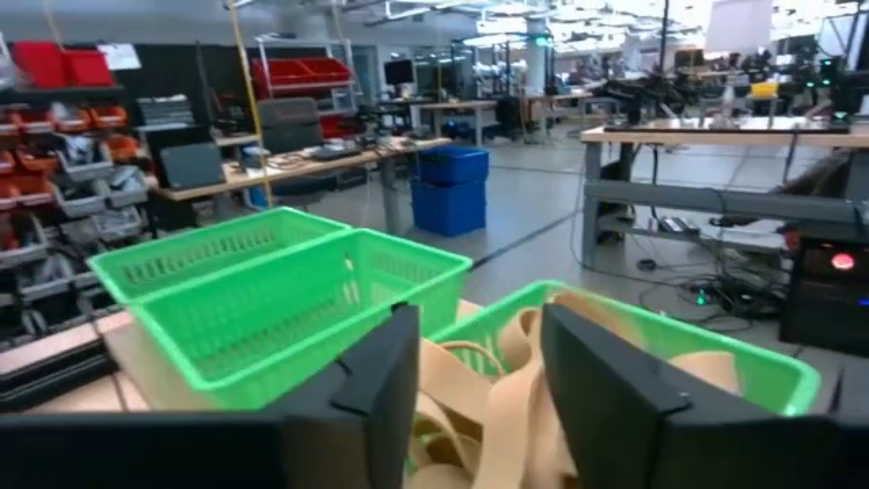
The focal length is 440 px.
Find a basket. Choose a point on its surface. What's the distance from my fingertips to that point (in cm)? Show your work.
Where the fingertips would meet: at (481, 320), depth ≈ 10.9 cm
Basket: at (249, 326), depth ≈ 28.0 cm
Ahead = object depth - fingertip depth = 28.0 - 10.9 = 17.1 cm
Right of the fingertips ≈ -13.2 cm
Down from the fingertips ≈ 3.3 cm
Straight-line distance = √(ahead² + right² + down²) = √(17.1² + (-13.2)² + 3.3²) = 21.9 cm
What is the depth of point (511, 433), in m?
0.128
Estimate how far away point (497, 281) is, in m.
2.432
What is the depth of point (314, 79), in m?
3.694
